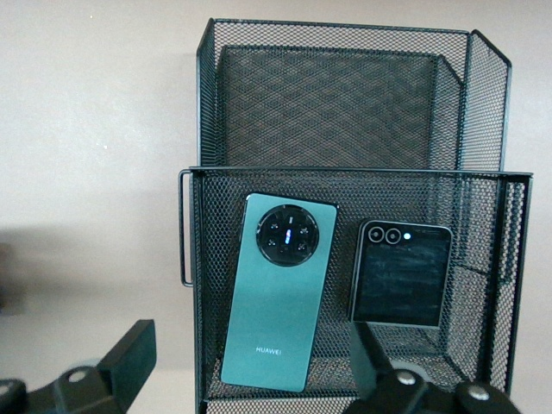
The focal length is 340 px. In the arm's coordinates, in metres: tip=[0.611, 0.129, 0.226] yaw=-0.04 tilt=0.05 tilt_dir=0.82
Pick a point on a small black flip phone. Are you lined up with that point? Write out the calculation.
Small black flip phone: at (401, 272)
Going straight down, the gripper lands at: (258, 277)
Gap right in the picture ≈ 0.111 m
Gap up in the picture ≈ 0.000 m
Picture right, in the arm's axes = (cos(yaw), sin(yaw)) = (cos(-0.04), sin(-0.04)) = (0.999, -0.040)
Picture up, in the arm's axes = (-sin(yaw), cos(yaw)) = (0.040, 0.999)
Move = gap right × picture right + gap up × picture up = 0.111 × (0.999, -0.040) + 0.000 × (0.040, 0.999) = (0.111, -0.004) m
Target = tip + move = (0.611, 0.129) + (0.111, -0.004) = (0.722, 0.125) m
Distance to move = √(0.111² + (-0.004)²) = 0.111 m
Lined up (within 0.02 m)? 0.111 ≥ 0.02, so no
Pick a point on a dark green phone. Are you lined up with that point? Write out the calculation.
Dark green phone: at (279, 293)
Going straight down, the gripper lands at: (258, 277)
Gap right in the picture ≈ 0.017 m
Gap up in the picture ≈ -0.013 m
Picture right, in the arm's axes = (cos(yaw), sin(yaw)) = (cos(-0.04), sin(-0.04)) = (0.999, -0.040)
Picture up, in the arm's axes = (-sin(yaw), cos(yaw)) = (0.040, 0.999)
Move = gap right × picture right + gap up × picture up = 0.017 × (0.999, -0.040) + (-0.013) × (0.040, 0.999) = (0.016, -0.014) m
Target = tip + move = (0.611, 0.129) + (0.016, -0.014) = (0.627, 0.115) m
Distance to move = √(0.016² + (-0.014)²) = 0.021 m
Lined up (within 0.02 m)? 0.021 ≥ 0.02, so no
